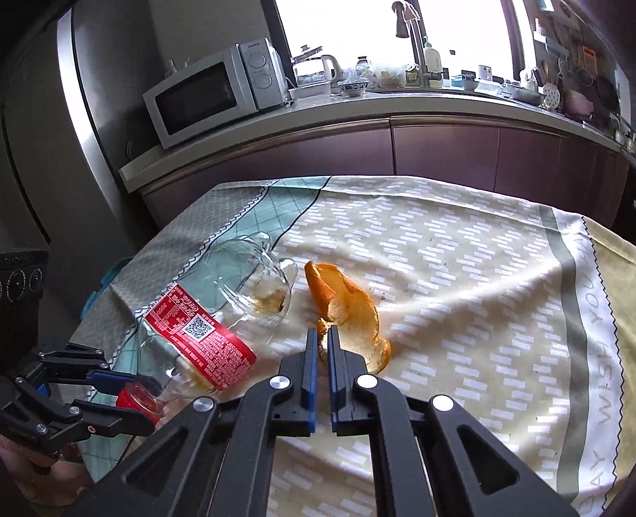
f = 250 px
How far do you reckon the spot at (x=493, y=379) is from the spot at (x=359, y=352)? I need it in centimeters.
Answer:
The spot at (x=493, y=379) and the spot at (x=359, y=352) sit about 8.6 cm from each other.
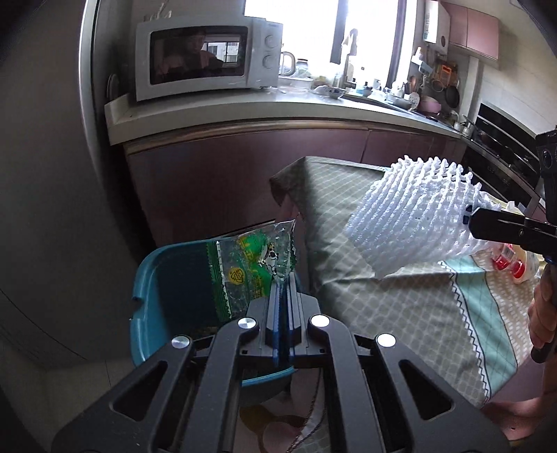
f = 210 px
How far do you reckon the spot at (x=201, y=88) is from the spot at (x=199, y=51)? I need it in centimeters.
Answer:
The spot at (x=201, y=88) and the spot at (x=199, y=51) sit about 11.7 cm from each other.
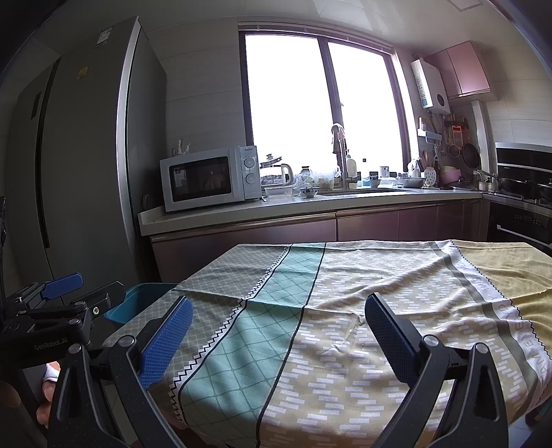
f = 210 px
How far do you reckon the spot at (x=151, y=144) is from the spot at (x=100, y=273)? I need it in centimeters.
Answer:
The spot at (x=151, y=144) and the spot at (x=100, y=273) sit about 65.5 cm from each other.
